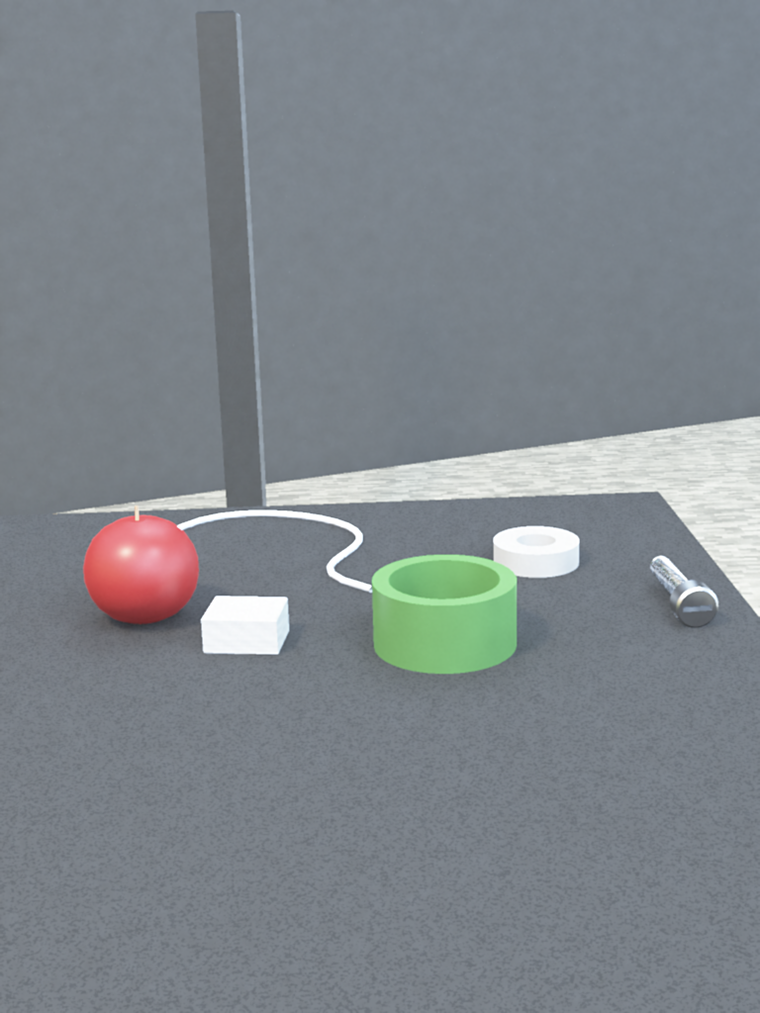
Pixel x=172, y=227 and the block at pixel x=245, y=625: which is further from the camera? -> pixel x=172, y=227
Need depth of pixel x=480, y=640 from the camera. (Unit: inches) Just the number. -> 35.5
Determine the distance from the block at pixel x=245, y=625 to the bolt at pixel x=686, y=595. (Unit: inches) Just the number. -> 12.0
